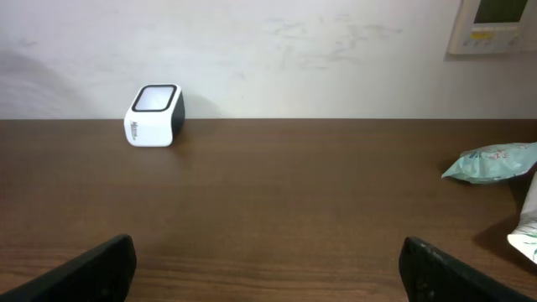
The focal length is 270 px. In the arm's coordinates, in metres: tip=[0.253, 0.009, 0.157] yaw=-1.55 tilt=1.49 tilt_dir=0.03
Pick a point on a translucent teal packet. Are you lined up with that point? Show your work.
Translucent teal packet: pixel (491, 164)
Spot straight below the gripper: below the image
Offset right in the image ≈ 0.310 m
Offset up in the image ≈ 0.259 m
Image right, in the arm's axes = (cos(yaw), sin(yaw)) = (cos(-1.55), sin(-1.55)) = (0.021, -1.000)
Image up, in the arm's axes = (-sin(yaw), cos(yaw)) = (1.000, 0.021)
Move = offset right · image right + offset up · image up = 0.310 · (0.021, -1.000) + 0.259 · (1.000, 0.021) = (0.266, -0.305) m
Goal = tip + move = (0.253, 0.009) + (0.266, -0.305) = (0.519, -0.296) m
Distance to move = √(0.266² + (-0.305)²) = 0.405 m
Lined up (within 0.02 m)? 0.405 ≥ 0.02, so no
